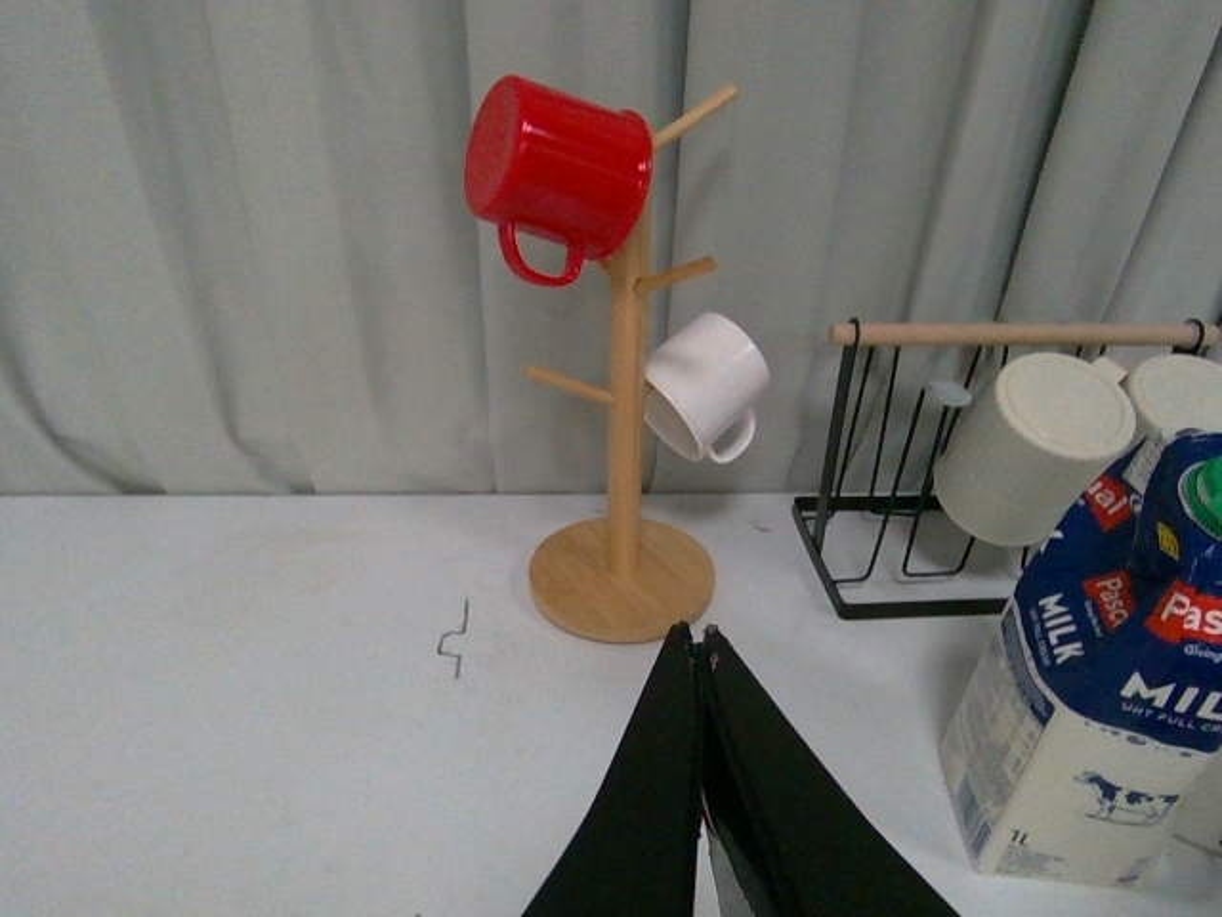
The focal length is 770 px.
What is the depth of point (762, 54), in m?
0.421
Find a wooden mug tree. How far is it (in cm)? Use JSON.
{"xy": [617, 577], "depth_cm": 50.5}
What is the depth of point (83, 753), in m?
0.396
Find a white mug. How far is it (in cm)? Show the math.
Position in the image: (707, 373)
Edge pixels: (660, 439), (755, 344)
Size in the image = √((755 − 660)² + (439 − 344)²) = 134 px
Physical size ≈ 8.3 cm
Distance = focal length × physical size / size in the image = 770 × 8.3 / 134 = 47.7 cm
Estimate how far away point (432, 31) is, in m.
0.421
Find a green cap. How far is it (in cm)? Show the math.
Position in the image: (1203, 491)
Edge pixels: (1202, 463), (1202, 528)
Size in the image = 528 − 463 = 65 px
Physical size ≈ 2.2 cm
Distance = focal length × physical size / size in the image = 770 × 2.2 / 65 = 26.1 cm
